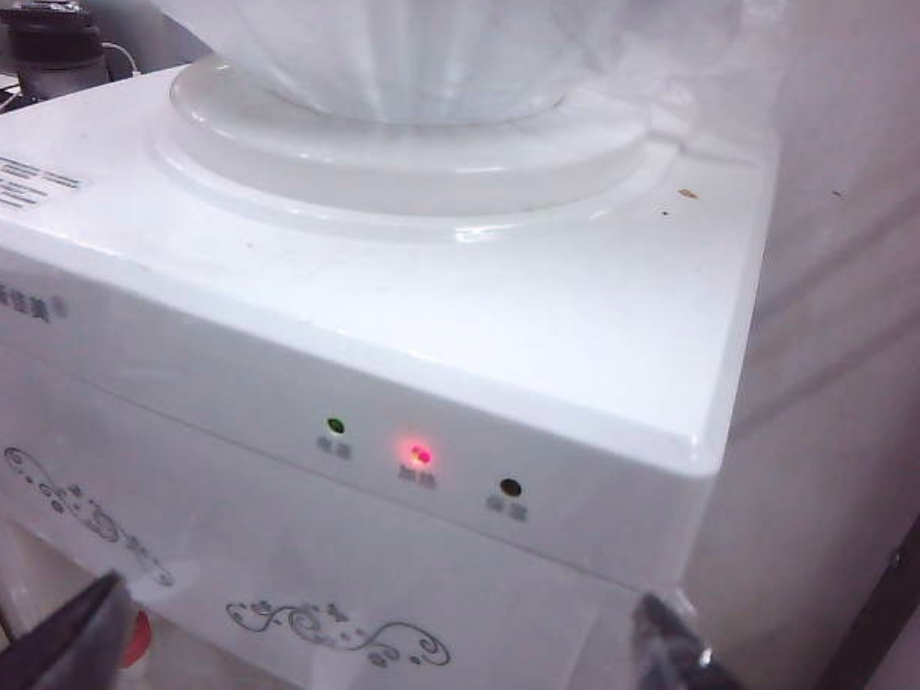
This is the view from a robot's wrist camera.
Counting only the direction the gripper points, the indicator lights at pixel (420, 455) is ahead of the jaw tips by 0.067 m.
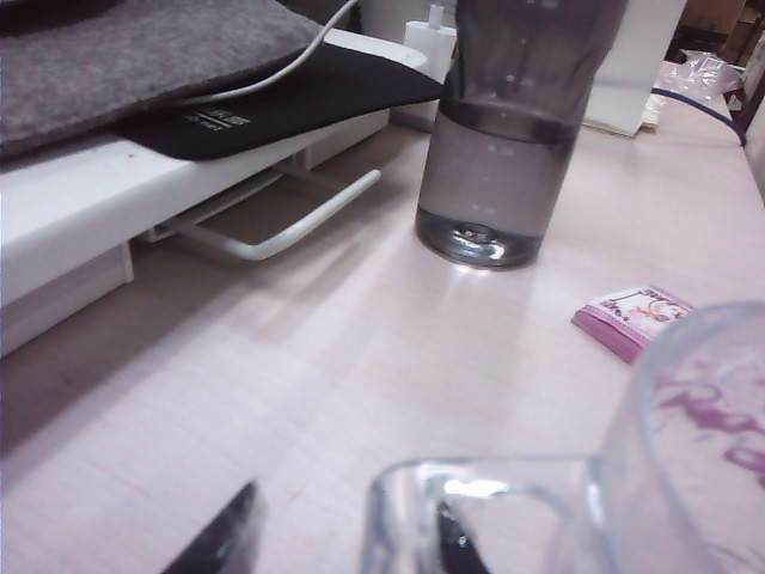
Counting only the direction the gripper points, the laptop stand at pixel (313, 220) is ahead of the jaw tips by 0.142 m.
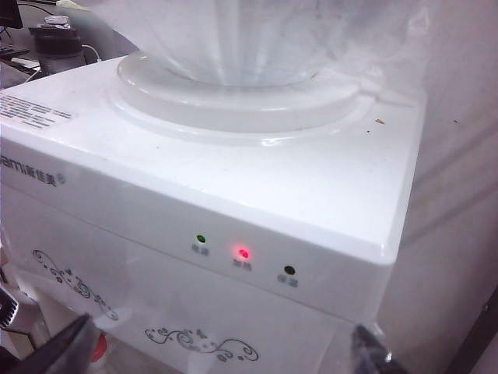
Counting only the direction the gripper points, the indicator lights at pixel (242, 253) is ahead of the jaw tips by 0.068 m.
